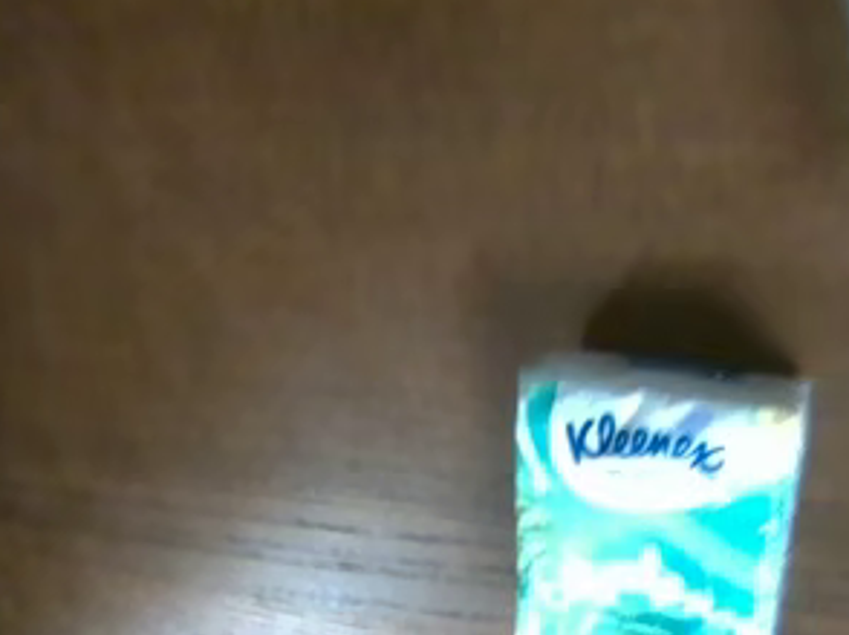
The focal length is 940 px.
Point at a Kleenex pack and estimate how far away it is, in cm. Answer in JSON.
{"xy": [662, 451], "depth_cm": 16.8}
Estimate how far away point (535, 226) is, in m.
0.195
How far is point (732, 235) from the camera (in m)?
0.180
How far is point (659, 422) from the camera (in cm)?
16.8
